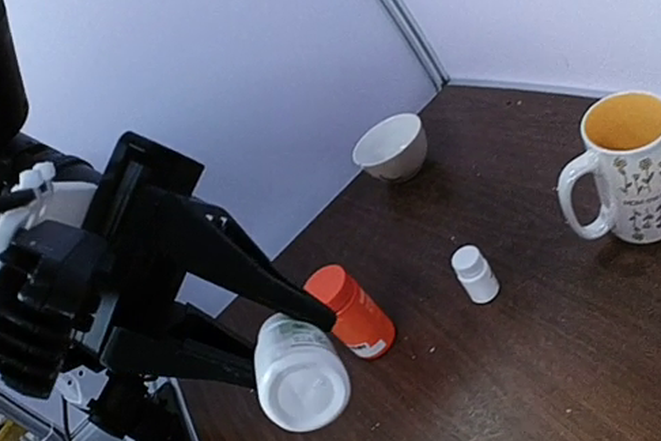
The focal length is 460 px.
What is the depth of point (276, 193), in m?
0.803
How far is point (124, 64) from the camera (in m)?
0.644
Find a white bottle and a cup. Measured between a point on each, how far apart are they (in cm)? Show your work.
White bottle: at (302, 376), depth ≈ 13.9 cm
Cup: at (631, 157), depth ≈ 28.8 cm
Gap across the image ≈ 29.0 cm
Depth gap = 28.8 - 13.9 = 14.9 cm
Total distance = √(gap across the image² + depth gap²) = √(29.0² + 14.9²) = 32.6 cm
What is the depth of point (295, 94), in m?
0.763
